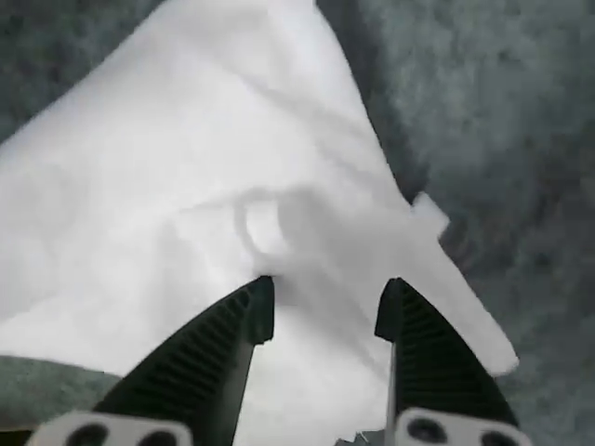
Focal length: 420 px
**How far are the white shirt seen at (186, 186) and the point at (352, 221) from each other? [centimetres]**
Estimated: 6.3 cm.

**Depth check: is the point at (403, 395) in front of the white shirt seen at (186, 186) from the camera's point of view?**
Yes

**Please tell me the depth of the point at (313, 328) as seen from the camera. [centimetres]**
I'd estimate 18.7 cm.

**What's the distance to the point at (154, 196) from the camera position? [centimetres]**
It's roughly 15.4 cm from the lens.

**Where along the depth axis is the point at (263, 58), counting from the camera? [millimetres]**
Somewhere near 133 mm.

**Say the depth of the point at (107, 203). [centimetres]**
Around 15.6 cm.

